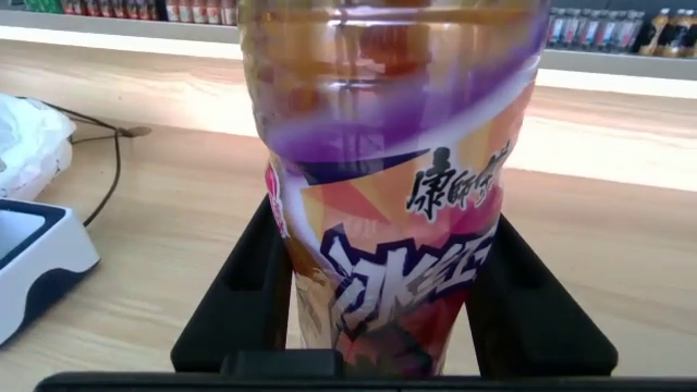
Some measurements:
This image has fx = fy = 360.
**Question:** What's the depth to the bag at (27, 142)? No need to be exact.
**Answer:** 49 centimeters

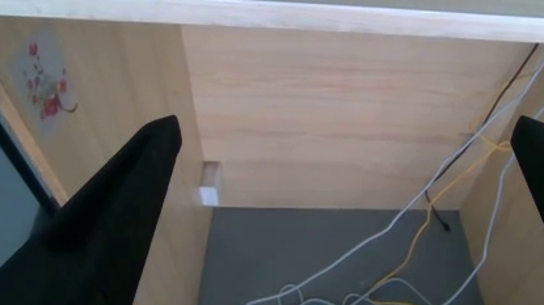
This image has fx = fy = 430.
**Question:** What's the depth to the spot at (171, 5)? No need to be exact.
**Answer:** 25 centimeters

